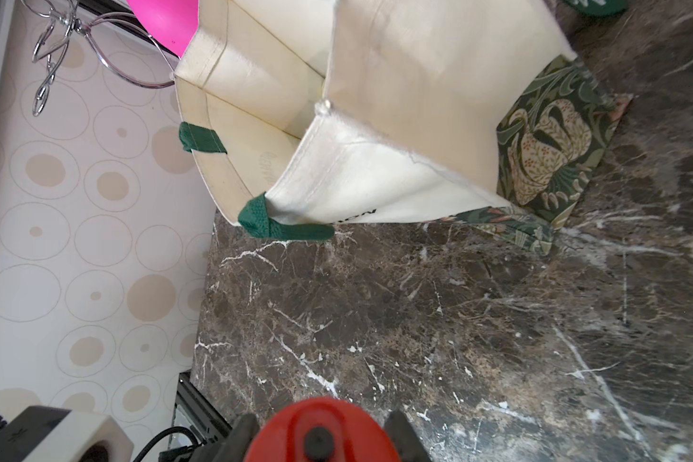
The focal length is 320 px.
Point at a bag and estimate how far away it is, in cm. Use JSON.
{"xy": [417, 101], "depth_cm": 17.7}
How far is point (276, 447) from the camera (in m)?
0.070
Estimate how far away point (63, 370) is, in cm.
65.6
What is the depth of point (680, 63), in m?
0.225
